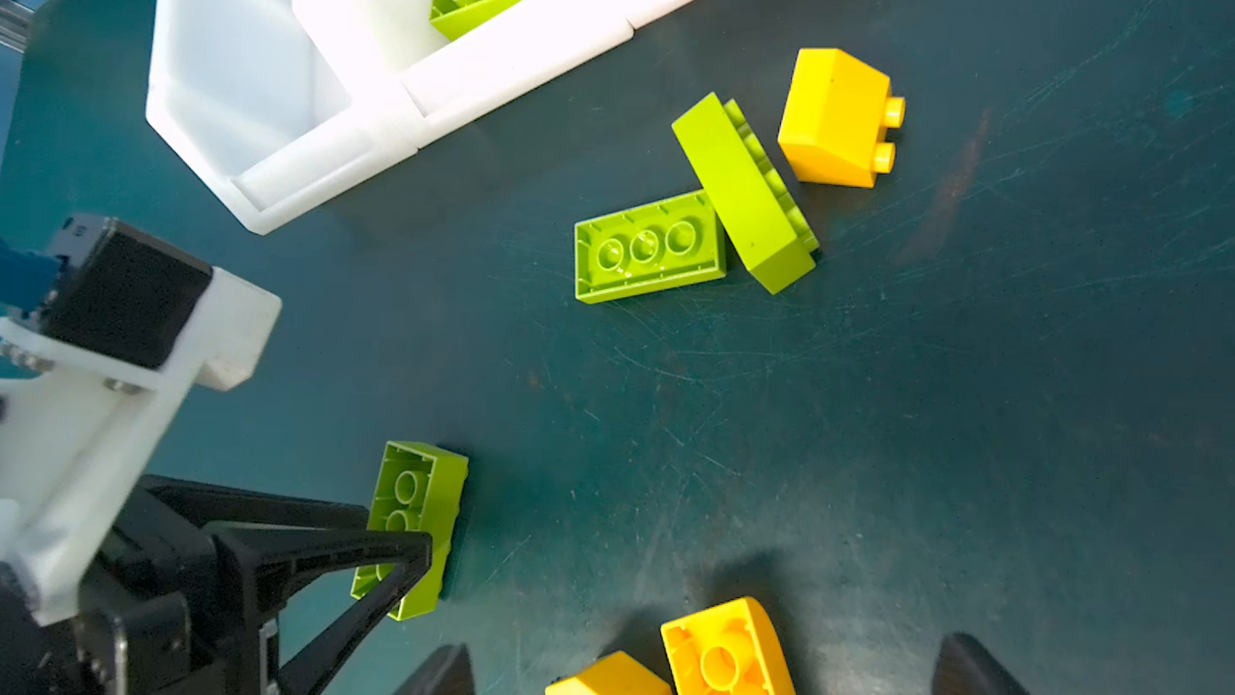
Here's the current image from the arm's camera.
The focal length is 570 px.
closer: the larger yellow lego @ 845,111 or the green brick @ 646,249 - the larger yellow lego
d(the green brick @ 646,249, the larger yellow lego @ 845,111) - 8.9cm
estimated width of the larger yellow lego @ 845,111 - 3.6cm
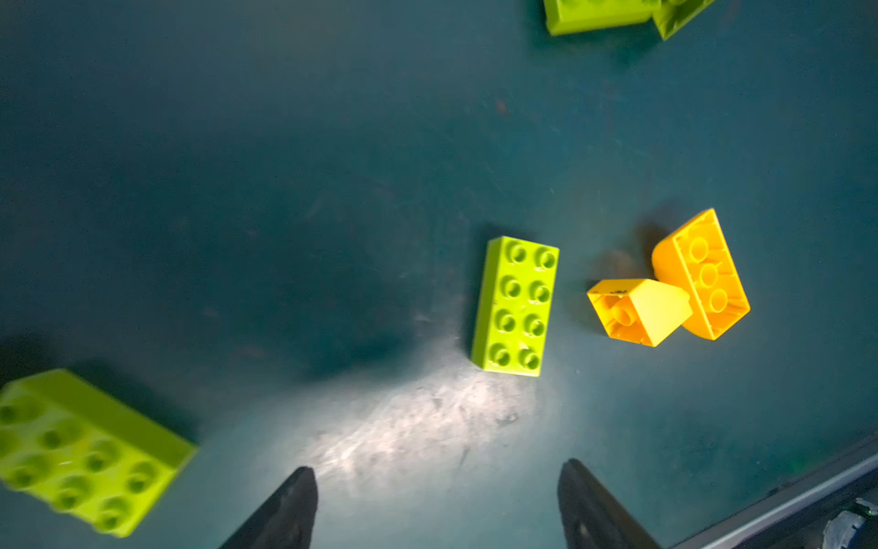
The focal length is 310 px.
estimated width of the green brick @ 519,261 - 3.6cm
